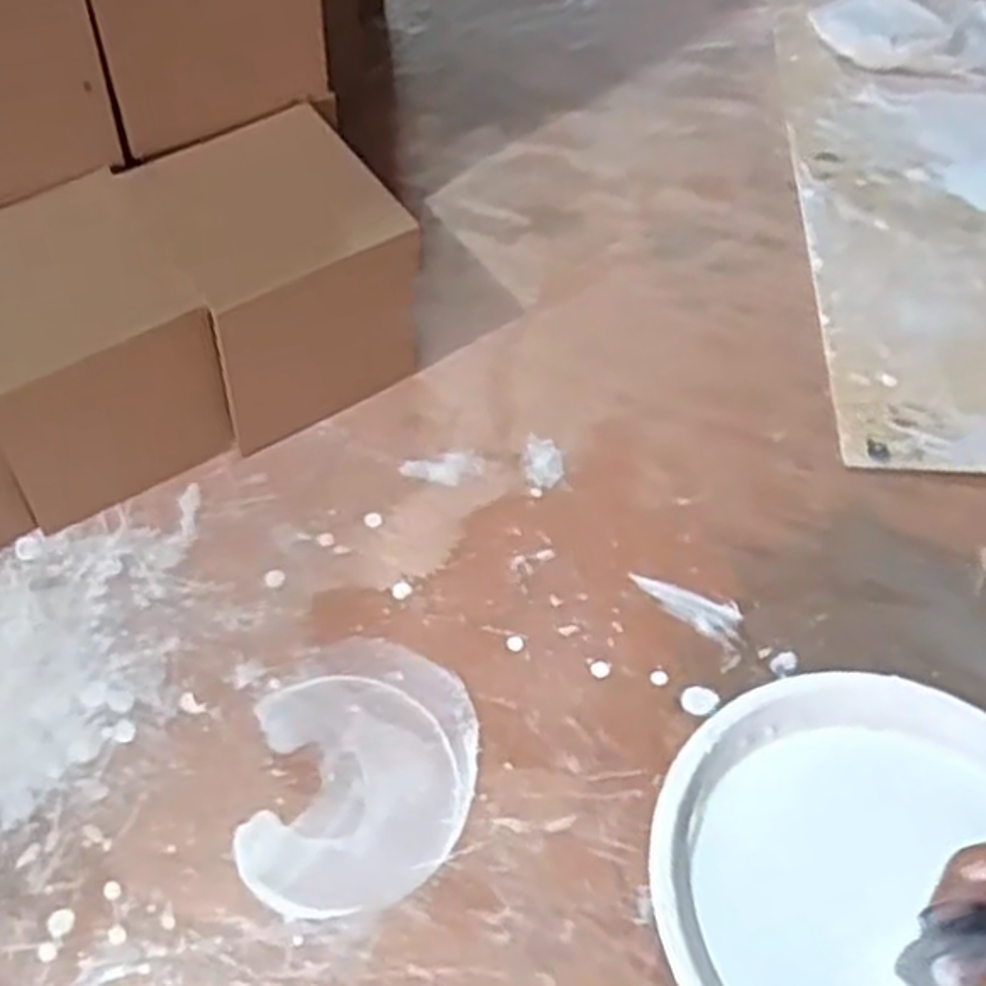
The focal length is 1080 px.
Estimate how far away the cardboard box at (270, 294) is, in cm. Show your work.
Endpoints: (240, 129), (357, 403)
Real size ≈ 15.7 cm
Apparent size = sqrt((357 - 240)^2 + (403 - 129)^2) = 298 px
Distance = focal length * real size / apparent size = 1080 * 15.7 / 298 = 56.9 cm
